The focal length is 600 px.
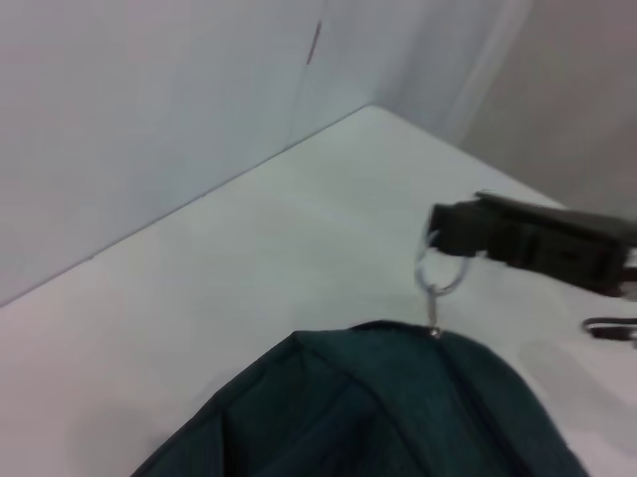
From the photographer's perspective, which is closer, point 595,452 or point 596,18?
point 595,452

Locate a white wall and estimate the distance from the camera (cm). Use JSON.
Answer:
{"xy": [149, 108], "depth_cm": 42.5}

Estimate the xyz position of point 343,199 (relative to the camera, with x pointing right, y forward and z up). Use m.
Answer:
(0.033, 0.646, 0.045)

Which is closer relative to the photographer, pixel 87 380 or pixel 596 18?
pixel 87 380

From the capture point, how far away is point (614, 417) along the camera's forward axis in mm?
526

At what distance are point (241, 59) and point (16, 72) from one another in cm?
20.2

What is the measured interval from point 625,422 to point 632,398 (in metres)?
0.035

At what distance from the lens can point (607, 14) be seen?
4.000 feet

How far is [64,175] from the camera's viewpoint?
0.395m

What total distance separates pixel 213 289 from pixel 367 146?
0.335 meters

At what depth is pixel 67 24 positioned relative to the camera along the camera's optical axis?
326 mm

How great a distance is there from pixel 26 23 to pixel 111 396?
22.8cm

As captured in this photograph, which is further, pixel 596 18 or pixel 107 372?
pixel 596 18

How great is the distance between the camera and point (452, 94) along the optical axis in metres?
1.168

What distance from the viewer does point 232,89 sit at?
0.501 meters

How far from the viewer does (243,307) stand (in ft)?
1.597

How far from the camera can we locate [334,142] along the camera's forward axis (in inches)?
28.69

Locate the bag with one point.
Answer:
(378, 407)

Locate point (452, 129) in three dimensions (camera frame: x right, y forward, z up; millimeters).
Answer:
(311, 1352, 249)
